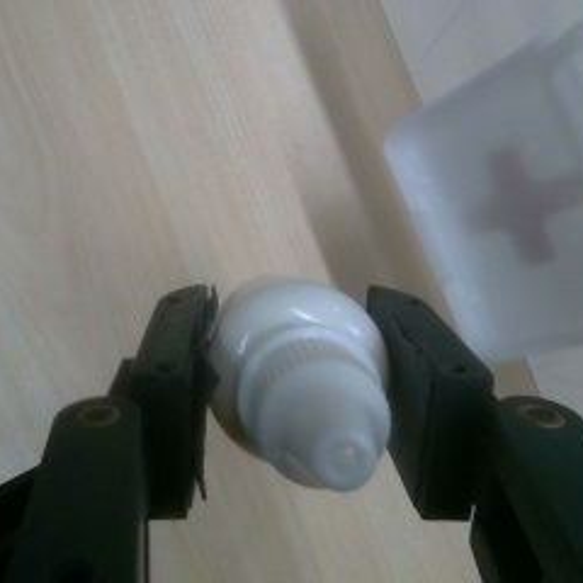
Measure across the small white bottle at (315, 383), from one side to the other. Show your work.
Physical size ≈ 2.6 cm
Edge pixels: (219, 383), (385, 383)
Size in pixels = 385 − 219 = 166 px
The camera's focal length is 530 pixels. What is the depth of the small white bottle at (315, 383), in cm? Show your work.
Distance from the camera = focal length × physical size / size in pixels = 530 × 2.6 / 166 = 8.3 cm
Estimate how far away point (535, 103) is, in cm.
11.8
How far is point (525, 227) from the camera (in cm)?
13.0
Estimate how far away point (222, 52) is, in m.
0.191
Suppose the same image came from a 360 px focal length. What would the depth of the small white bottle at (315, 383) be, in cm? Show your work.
Distance from the camera = focal length × physical size / size in pixels = 360 × 2.6 / 166 = 5.6 cm
